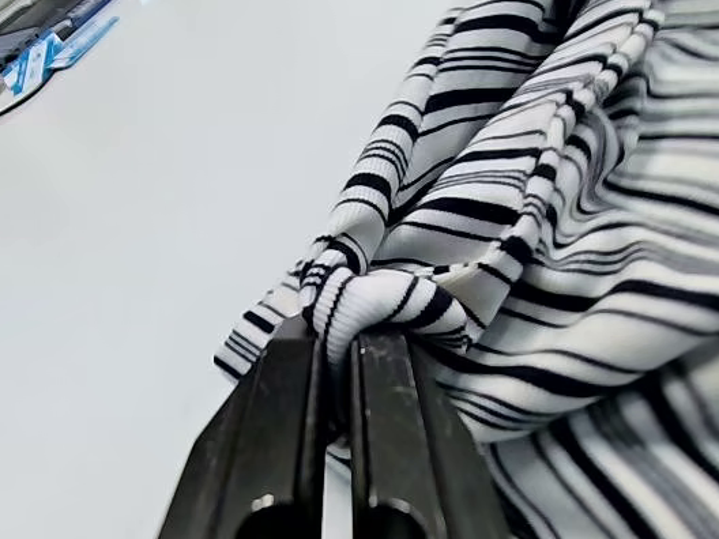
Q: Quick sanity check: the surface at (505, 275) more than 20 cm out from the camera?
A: No
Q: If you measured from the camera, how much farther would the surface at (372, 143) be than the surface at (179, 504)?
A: 7.0 cm
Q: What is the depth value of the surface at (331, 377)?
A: 7.4 cm
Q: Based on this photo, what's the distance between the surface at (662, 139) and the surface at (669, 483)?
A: 10.5 cm
